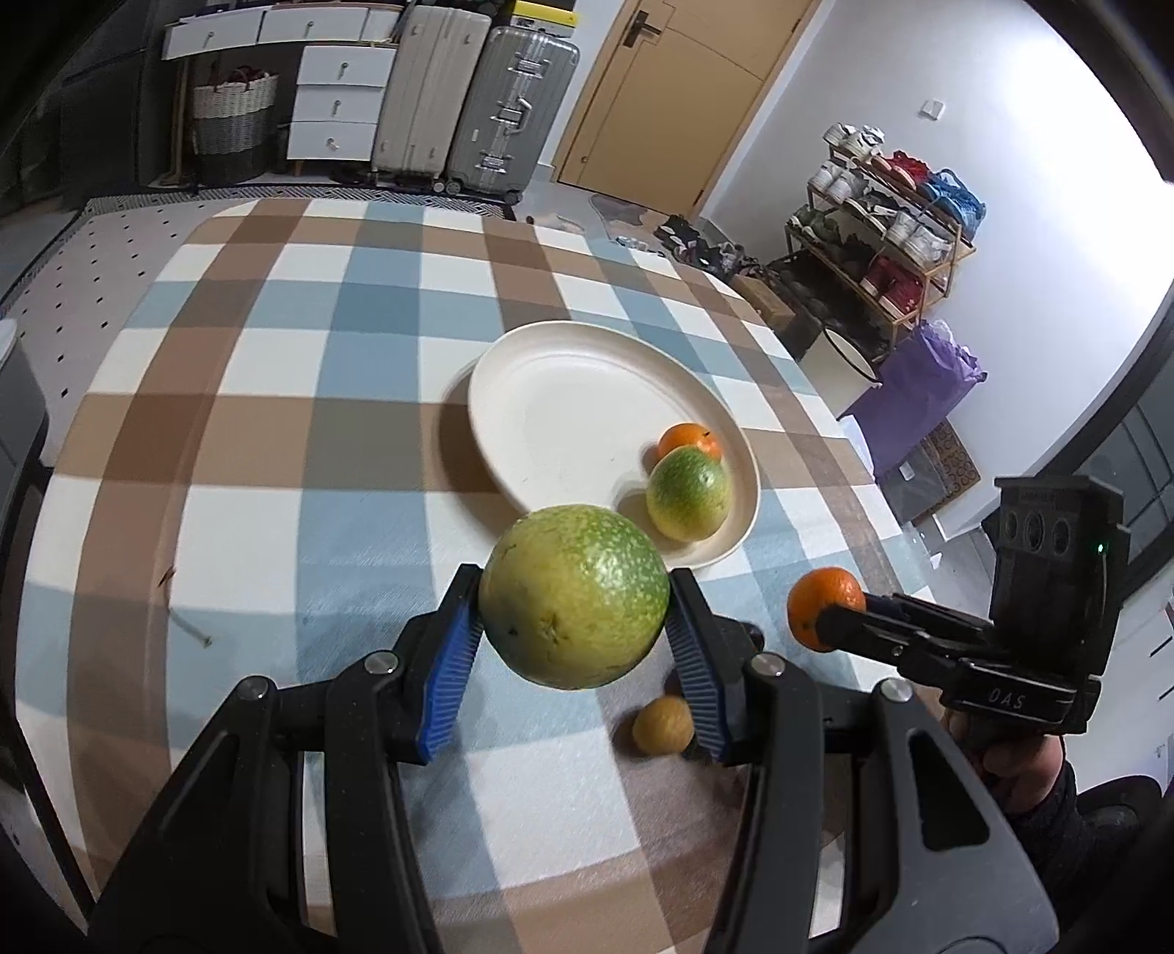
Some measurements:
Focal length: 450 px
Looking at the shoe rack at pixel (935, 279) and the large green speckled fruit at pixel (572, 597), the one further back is the shoe rack.
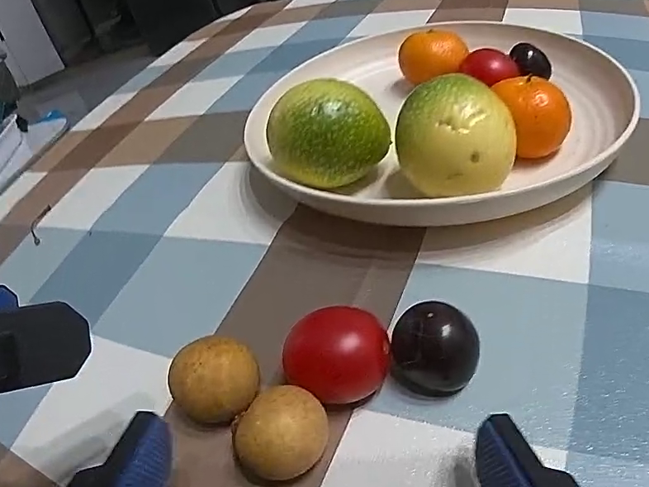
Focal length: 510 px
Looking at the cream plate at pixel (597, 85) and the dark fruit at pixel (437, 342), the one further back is the cream plate.
